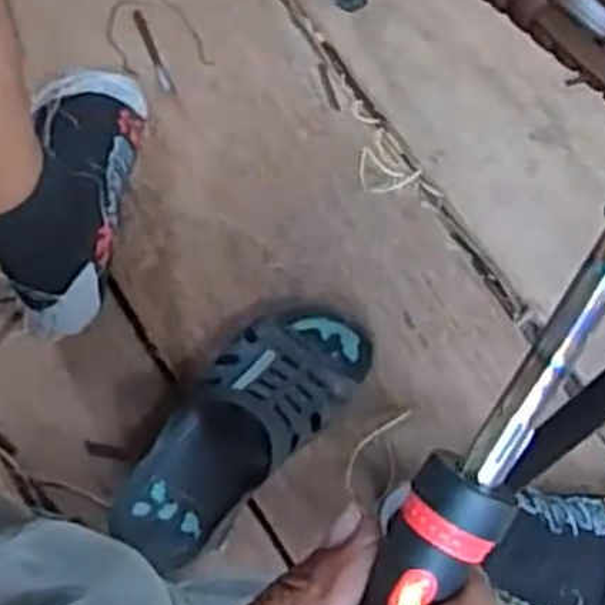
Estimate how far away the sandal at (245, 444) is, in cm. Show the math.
Edges: (339, 315), (129, 546)
Physical size ~ 23.8 cm
Size in pixels = sqrt((339 - 129)**2 + (546 - 315)**2) = 312 px
Focal length ~ 970 px
Distance from the camera = focal length * physical size / size in pixels = 970 * 23.8 / 312 = 74.0 cm
